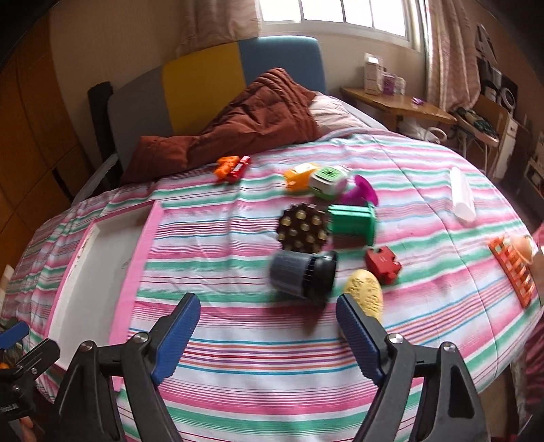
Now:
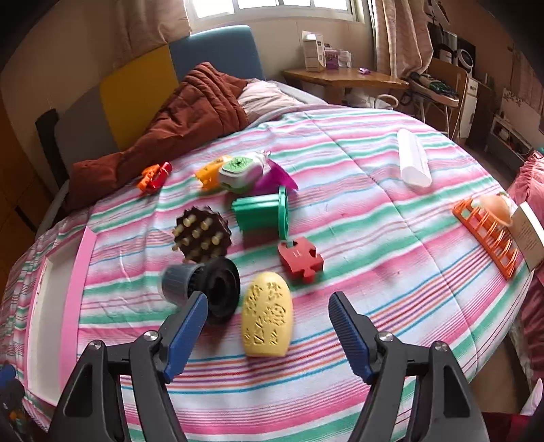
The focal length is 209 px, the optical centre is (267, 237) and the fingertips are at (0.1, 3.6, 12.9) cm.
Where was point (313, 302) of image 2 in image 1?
[392, 299]
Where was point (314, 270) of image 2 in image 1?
[395, 273]
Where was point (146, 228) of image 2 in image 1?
[228, 214]
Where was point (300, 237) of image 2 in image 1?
[383, 246]
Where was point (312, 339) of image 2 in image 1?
[392, 329]
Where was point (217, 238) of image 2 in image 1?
[324, 234]
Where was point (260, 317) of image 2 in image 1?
[362, 304]
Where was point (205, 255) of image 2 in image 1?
[303, 248]
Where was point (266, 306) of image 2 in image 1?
[366, 296]
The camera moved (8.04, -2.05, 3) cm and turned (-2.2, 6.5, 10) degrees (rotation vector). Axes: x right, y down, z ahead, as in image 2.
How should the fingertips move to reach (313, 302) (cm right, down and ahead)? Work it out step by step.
In image 1: (392, 299)
Lens distortion: too large to triangulate
Depth ≈ 17.7 cm
Right of the camera ≈ 4.1 cm
Down from the camera ≈ 5.8 cm
From the fingertips = (right, down, depth) - fingertips = (4.1, 5.8, 17.7) - (0.1, 3.6, 12.9) = (4.0, 2.2, 4.8) cm
Between the fingers? no
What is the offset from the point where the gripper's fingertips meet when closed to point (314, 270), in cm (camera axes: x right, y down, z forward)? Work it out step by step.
In image 1: (395, 273)
Lens distortion: too large to triangulate
Depth ≈ 18.8 cm
Right of the camera ≈ 4.4 cm
Down from the camera ≈ 3.0 cm
From the fingertips = (right, down, depth) - fingertips = (4.4, 3.0, 18.8) - (0.1, 3.6, 12.9) = (4.3, -0.6, 5.9) cm
Between the fingers? no
